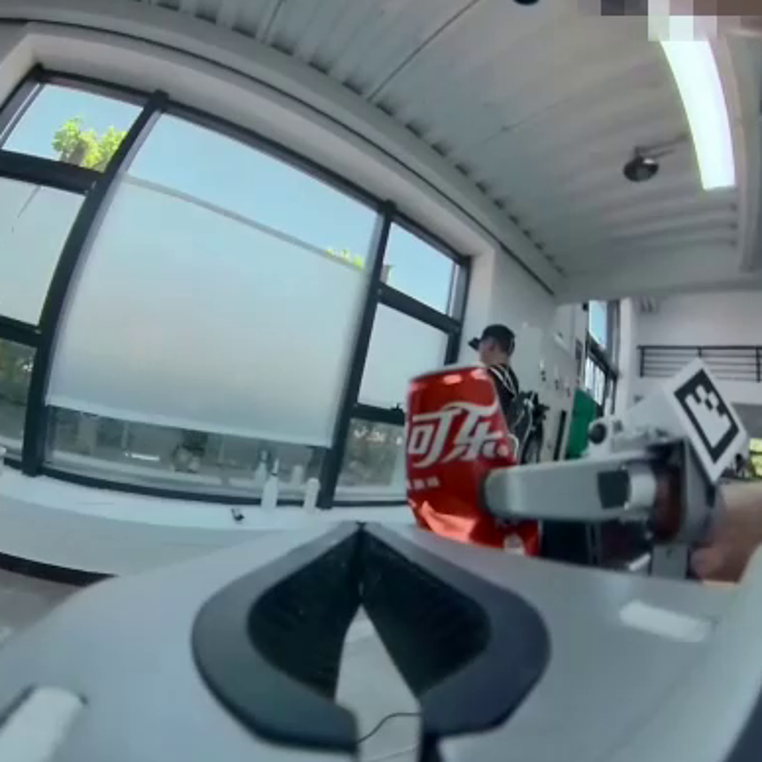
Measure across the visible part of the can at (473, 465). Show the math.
Actual span ≈ 6.5 cm
Edges: (406, 483), (515, 455)
Span in pixels = √((515 − 406)² + (483 − 455)²) = 113 px
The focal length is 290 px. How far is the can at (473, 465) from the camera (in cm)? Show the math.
Distance from the camera = focal length × actual span ÷ span in pixels = 290 × 6.5 ÷ 113 = 16.7 cm
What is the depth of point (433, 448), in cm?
16.4
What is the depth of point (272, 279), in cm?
159.3
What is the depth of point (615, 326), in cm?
431.0
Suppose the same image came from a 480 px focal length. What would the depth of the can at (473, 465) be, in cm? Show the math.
Distance from the camera = focal length × actual span ÷ span in pixels = 480 × 6.5 ÷ 113 = 27.6 cm
